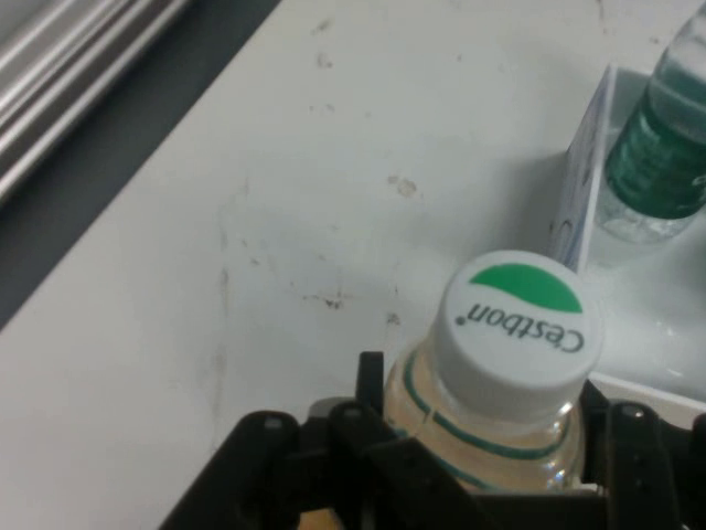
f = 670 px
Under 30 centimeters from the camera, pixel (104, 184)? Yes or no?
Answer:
No.
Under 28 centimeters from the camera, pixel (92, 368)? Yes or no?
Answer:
No.
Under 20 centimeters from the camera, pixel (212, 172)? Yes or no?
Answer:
No.
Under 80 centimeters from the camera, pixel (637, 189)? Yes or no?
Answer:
Yes.
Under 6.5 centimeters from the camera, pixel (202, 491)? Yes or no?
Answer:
No.
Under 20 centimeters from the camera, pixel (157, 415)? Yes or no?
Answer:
No.
